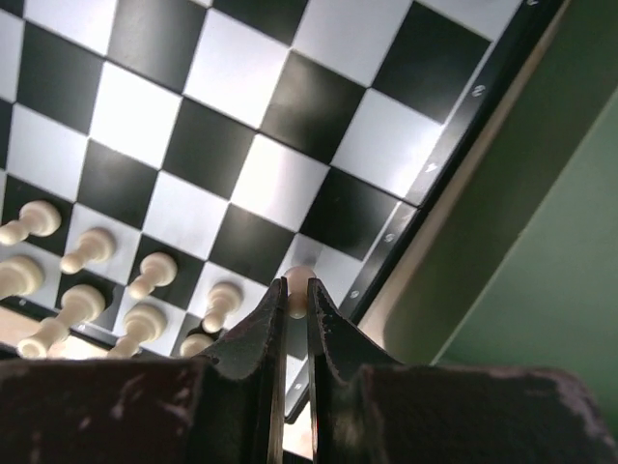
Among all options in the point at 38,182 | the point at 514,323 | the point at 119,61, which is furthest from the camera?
the point at 514,323

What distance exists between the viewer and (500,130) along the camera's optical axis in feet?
0.475

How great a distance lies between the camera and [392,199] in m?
0.155

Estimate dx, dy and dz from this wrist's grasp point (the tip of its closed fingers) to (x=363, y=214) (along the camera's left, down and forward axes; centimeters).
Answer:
(-2.6, -2.9, 0.9)

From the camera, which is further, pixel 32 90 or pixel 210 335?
pixel 210 335

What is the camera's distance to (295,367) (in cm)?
19.3

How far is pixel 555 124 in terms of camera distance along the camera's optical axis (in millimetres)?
113

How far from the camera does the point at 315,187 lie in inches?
6.10

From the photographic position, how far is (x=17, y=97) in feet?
0.493

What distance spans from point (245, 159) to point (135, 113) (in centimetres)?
4.7

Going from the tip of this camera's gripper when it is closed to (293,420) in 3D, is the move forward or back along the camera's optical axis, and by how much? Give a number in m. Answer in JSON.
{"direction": "forward", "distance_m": 0.062}

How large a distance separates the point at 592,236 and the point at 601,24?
9.5cm

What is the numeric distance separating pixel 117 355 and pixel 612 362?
241 mm

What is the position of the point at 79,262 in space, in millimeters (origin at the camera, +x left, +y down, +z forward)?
(95, 11, 155)

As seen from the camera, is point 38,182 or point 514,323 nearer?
point 38,182

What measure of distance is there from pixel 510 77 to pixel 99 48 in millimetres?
151

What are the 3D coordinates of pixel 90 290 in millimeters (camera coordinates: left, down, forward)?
(106, 27, 181)

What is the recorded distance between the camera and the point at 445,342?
0.420ft

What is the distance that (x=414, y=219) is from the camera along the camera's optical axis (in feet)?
0.516

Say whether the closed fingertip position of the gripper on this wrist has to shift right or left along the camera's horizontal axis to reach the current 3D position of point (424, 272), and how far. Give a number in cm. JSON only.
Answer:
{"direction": "right", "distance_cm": 5.5}

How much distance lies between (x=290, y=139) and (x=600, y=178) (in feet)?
0.431

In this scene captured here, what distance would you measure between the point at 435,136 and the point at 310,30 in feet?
0.196

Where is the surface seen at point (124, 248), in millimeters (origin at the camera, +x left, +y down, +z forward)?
(85, 6, 174)

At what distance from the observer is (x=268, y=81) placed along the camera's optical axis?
14.0cm

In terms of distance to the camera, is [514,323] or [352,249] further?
[514,323]

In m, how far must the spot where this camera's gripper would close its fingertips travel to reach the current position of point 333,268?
0.026

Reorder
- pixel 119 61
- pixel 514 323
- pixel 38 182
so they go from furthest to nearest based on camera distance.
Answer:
1. pixel 514 323
2. pixel 38 182
3. pixel 119 61
